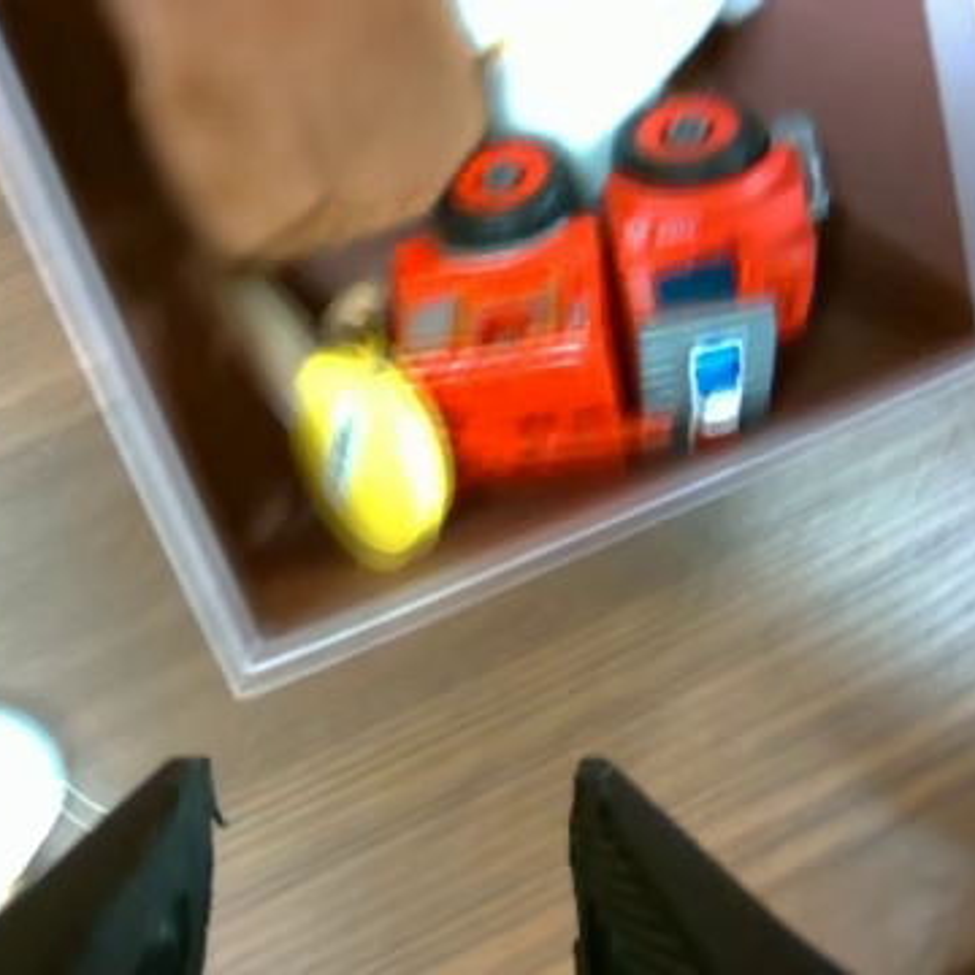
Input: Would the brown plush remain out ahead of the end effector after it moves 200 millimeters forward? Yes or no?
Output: no
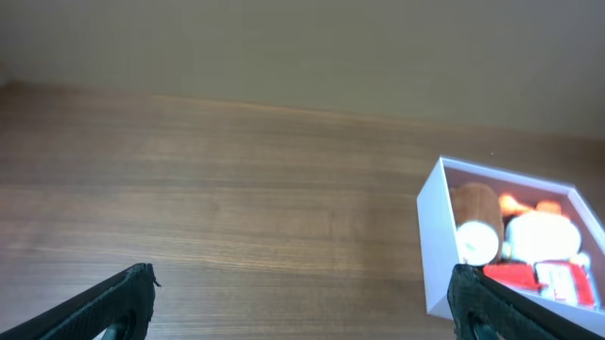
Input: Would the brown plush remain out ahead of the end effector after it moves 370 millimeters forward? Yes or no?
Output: no
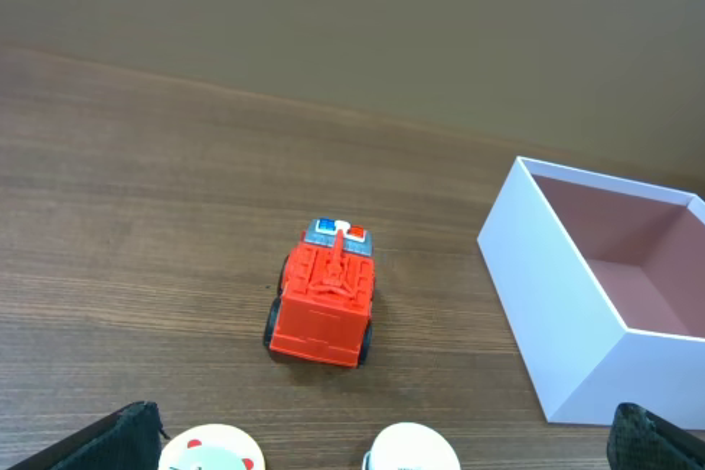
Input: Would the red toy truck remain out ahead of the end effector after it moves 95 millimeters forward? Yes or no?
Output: yes
